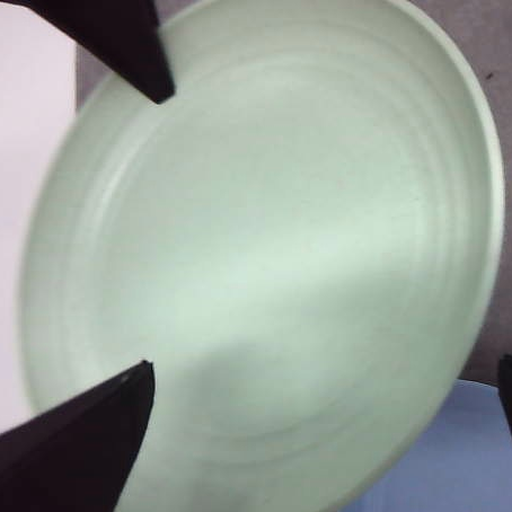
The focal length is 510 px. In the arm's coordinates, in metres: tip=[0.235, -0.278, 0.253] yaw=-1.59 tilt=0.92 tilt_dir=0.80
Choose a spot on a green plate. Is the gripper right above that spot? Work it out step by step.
Green plate: pixel (262, 258)
Going straight down, the gripper lands at: (387, 375)
Error right in the picture ≈ -0.053 m
Error up in the picture ≈ 0.043 m
Picture right, in the arm's axes = (cos(yaw), sin(yaw)) = (cos(-1.59), sin(-1.59)) = (-0.019, -1.000)
Picture up, in the arm's axes = (-sin(yaw), cos(yaw)) = (1.000, -0.019)
Move = error right × picture right + error up × picture up = -0.053 × (-0.019, -1.000) + 0.043 × (1.000, -0.019) = (0.044, 0.052) m
Goal = tip + move = (0.235, -0.278) + (0.044, 0.052) = (0.279, -0.226) m
Length of the move = √(0.044² + 0.052²) = 0.068 m
Lined up (within 0.02 m)? 0.068 ≥ 0.02, so no
